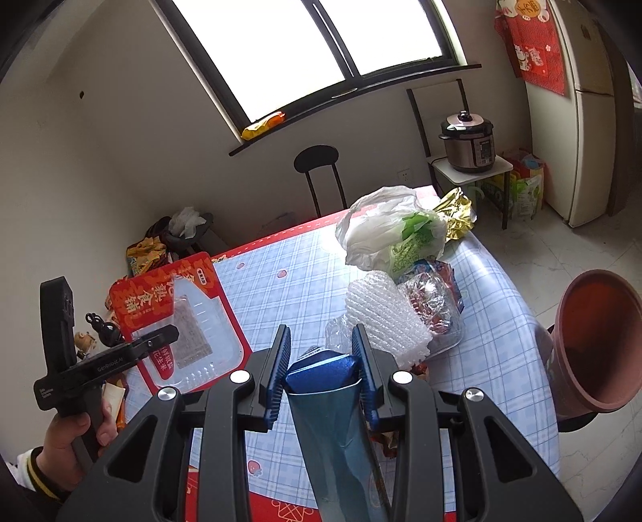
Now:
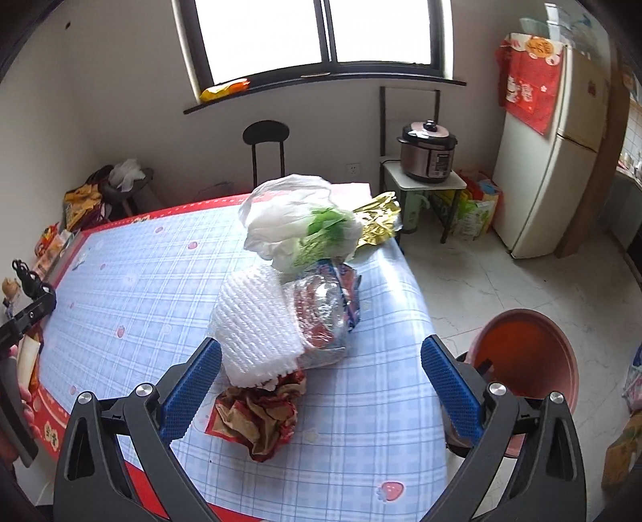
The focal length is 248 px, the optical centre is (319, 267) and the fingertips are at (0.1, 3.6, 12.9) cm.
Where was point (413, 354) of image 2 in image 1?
[514, 327]
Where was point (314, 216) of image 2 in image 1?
[405, 222]
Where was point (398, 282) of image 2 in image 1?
[486, 267]
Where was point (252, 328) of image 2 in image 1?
[387, 326]
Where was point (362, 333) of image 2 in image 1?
[466, 319]
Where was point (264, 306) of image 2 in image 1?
[391, 305]
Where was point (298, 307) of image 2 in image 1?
[414, 303]
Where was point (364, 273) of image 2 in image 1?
[456, 266]
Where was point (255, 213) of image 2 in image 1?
[353, 228]
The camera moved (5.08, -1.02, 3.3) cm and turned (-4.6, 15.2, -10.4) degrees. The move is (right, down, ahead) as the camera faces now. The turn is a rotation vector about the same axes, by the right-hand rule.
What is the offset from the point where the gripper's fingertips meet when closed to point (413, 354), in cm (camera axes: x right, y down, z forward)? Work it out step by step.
In image 1: (514, 327)
Lens distortion: too large to triangulate
Depth by eye ≈ 26.0 cm
Right of the camera ≈ 10.9 cm
Down from the camera ≈ 10.1 cm
Offset = (right, down, depth) − fingertips = (10.9, 10.1, 26.0) − (0.1, 3.6, 12.9) = (10.8, 6.5, 13.1) cm
If I closed now, would that point be between the fingertips? no
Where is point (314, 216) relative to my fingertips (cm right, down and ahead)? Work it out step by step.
In image 1: (405, 222)
Lens distortion: too large to triangulate
Depth by eye ≈ 32.2 cm
Right of the camera = (x − centre x) × depth / focal length = (314 − 319) × 32.2 / 248 = -0.6 cm
Down from the camera = (y − centre y) × depth / focal length = (216 − 267) × 32.2 / 248 = -6.6 cm
Offset = (right, down, depth) − fingertips = (-0.6, -6.6, 32.2) − (0.1, 3.6, 12.9) = (-0.7, -10.2, 19.3) cm
If I closed now, would that point be between the fingertips? no
